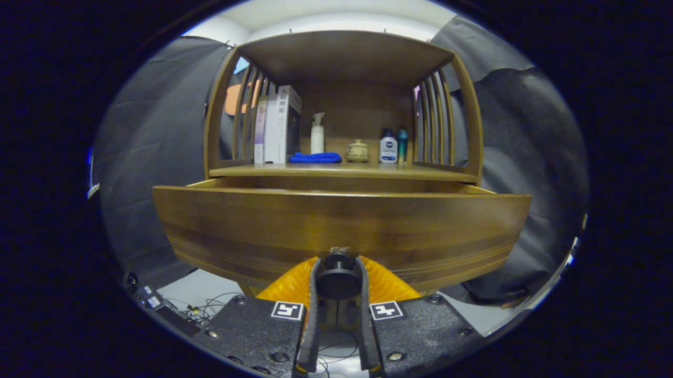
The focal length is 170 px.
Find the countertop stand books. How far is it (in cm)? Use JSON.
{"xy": [276, 126], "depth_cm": 40.9}
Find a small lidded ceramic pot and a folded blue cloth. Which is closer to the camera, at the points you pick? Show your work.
Small lidded ceramic pot: pixel (357, 150), depth ≈ 50.9 cm
Folded blue cloth: pixel (315, 157), depth ≈ 45.5 cm
Compare the depths: 45.5 < 50.9
Closer: folded blue cloth
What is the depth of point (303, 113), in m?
0.554
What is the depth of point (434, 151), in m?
0.432
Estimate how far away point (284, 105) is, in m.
0.391
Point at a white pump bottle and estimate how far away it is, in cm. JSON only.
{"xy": [317, 134], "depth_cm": 53.1}
